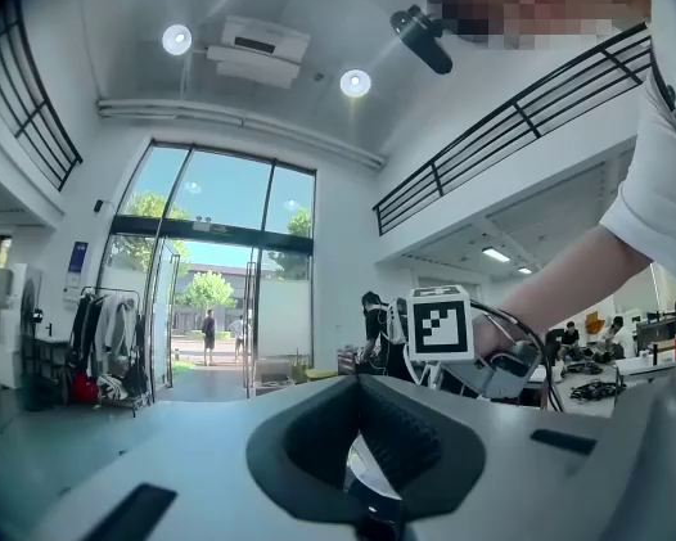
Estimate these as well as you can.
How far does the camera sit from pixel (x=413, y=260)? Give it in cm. 478.6 cm.
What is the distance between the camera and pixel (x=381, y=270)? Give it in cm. 429.6 cm.
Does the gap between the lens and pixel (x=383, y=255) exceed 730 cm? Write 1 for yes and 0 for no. 0
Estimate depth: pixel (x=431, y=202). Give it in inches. 120.7 in.
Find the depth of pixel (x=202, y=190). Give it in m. 3.397 m.
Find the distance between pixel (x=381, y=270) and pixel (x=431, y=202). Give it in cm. 183.4 cm.
